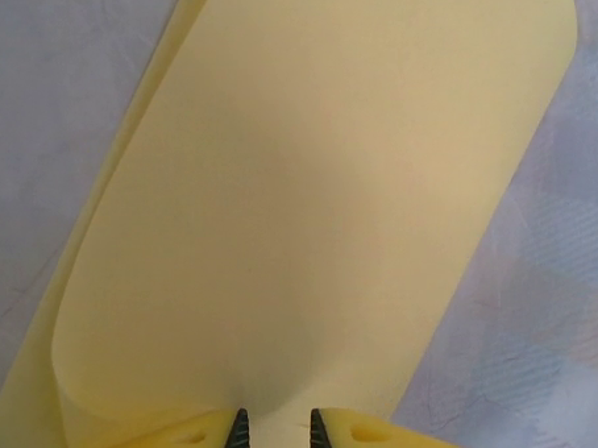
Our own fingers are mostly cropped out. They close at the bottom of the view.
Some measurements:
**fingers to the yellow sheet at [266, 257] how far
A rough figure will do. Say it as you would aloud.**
Thirty-three millimetres.

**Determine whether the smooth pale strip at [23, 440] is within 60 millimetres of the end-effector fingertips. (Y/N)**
Y.

